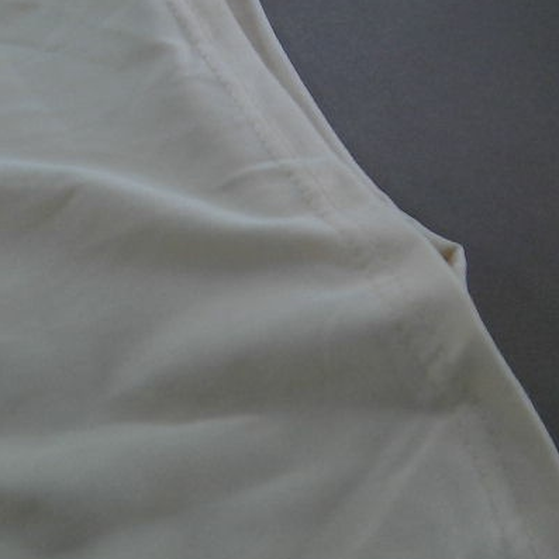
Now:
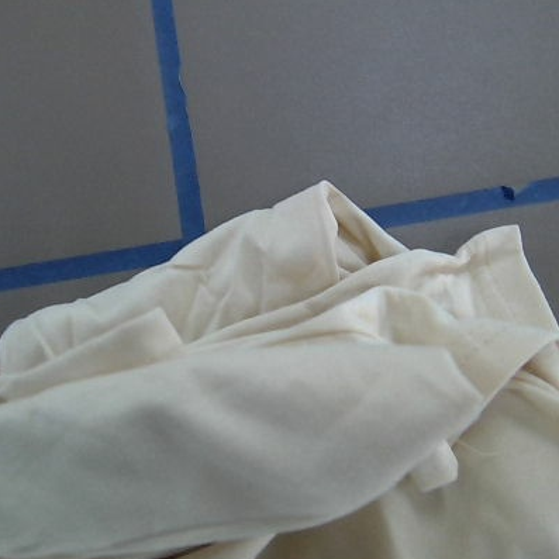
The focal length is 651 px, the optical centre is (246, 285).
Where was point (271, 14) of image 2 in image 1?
out of view
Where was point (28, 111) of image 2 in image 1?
out of view
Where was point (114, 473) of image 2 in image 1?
out of view
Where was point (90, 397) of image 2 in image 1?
out of view
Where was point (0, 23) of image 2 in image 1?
out of view
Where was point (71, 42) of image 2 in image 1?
out of view
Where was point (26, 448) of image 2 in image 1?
out of view
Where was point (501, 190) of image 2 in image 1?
out of view
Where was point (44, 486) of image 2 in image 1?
out of view
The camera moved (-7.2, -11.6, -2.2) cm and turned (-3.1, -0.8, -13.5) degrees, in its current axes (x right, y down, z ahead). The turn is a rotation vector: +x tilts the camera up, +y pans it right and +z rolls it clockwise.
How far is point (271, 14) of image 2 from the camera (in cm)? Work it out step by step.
Match in image 1: out of view, so can't triangulate
Depth ~ 30.6 cm
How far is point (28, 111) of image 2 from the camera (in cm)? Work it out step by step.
Match in image 1: out of view, so can't triangulate
Depth ~ 30.0 cm
